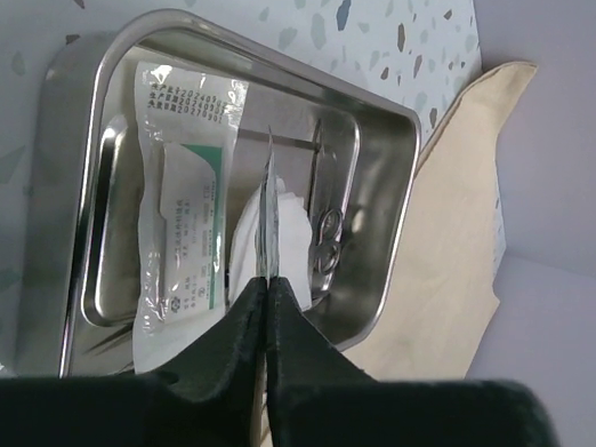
> How far does pixel (15, 105) sit from pixel (46, 110), in centimetres?
0.9 cm
> Can you measure pixel (75, 431) to pixel (185, 254)?
1: 4.7 cm 2: 7.3 cm 3: 11.2 cm 4: 17.2 cm
4
> Estimate the distance between the camera and pixel (75, 431).
1: 1.5 cm 2: 0.7 cm 3: 0.3 cm 4: 3.2 cm
4
